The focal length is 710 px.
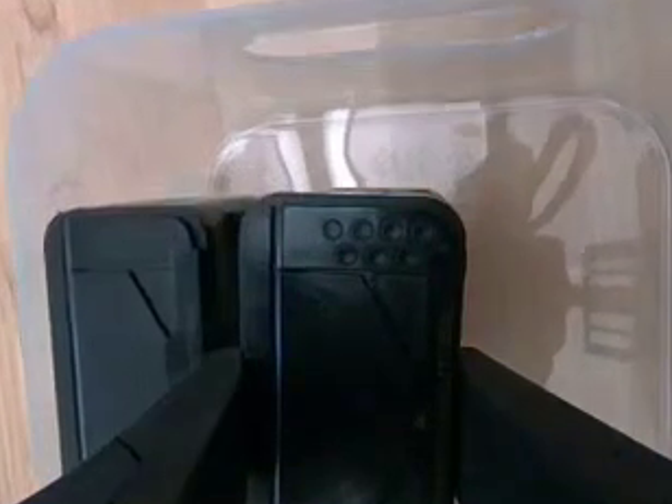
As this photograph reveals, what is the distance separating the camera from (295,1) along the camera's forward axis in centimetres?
19.2

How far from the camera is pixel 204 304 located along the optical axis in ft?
0.370

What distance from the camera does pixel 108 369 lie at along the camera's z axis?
0.382ft

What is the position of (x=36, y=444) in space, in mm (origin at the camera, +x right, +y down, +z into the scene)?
(-97, 62, 218)

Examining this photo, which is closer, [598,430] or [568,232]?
[598,430]

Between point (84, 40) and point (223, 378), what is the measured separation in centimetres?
14.8

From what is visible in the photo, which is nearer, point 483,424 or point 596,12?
point 483,424

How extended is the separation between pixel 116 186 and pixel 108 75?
0.032 m

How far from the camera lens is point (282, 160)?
0.196 meters

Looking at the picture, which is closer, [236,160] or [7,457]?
[236,160]

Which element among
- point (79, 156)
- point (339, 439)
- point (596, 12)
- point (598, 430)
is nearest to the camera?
point (598, 430)

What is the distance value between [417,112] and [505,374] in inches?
4.19

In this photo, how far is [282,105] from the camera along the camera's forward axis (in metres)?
0.195

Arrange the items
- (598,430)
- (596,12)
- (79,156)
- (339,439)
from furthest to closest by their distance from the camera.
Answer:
1. (79,156)
2. (596,12)
3. (339,439)
4. (598,430)

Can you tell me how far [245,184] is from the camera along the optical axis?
0.652 ft

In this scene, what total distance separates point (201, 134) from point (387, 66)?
55 millimetres

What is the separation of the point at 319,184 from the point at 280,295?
10.0 centimetres

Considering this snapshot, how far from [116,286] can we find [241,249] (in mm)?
28

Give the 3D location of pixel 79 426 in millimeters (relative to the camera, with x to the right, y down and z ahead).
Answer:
(-45, 30, 118)

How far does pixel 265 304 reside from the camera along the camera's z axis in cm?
9.9

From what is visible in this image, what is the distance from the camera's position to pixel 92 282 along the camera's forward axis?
115mm

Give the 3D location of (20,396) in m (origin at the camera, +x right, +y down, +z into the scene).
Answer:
(-0.101, 0.046, 0.218)

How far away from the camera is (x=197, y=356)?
0.371 ft
